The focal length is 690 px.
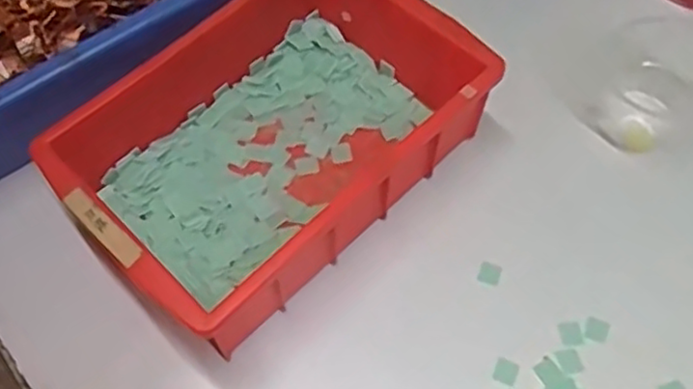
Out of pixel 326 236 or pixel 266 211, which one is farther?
pixel 266 211

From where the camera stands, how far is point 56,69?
13.22 inches

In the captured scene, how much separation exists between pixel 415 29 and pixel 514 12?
111mm

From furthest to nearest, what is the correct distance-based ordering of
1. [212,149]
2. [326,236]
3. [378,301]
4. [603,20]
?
[603,20] → [212,149] → [378,301] → [326,236]

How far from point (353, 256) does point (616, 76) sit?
18.8cm

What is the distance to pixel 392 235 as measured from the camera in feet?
1.188

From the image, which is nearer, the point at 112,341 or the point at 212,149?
the point at 112,341

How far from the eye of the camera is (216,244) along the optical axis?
351 millimetres

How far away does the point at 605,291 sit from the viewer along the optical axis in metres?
0.354

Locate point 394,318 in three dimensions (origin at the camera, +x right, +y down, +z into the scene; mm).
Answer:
(23, 60, 339)

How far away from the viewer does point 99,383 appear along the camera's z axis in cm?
32.3

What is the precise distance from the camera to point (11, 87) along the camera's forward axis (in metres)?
0.331

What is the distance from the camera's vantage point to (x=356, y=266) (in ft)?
1.163

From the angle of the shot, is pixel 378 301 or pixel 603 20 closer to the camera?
pixel 378 301

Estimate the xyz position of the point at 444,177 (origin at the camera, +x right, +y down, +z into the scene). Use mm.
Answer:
(53, -9, 384)

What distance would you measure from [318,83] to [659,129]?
0.189m

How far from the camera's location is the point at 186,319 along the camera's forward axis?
0.906 feet

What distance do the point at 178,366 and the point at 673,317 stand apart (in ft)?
0.789

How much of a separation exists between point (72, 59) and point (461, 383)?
247 mm

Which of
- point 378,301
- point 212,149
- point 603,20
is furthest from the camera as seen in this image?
point 603,20

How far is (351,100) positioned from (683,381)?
0.712ft

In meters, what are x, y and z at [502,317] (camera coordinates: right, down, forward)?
(0.075, 0.060, 0.345)

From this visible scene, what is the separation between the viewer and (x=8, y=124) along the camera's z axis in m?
0.330
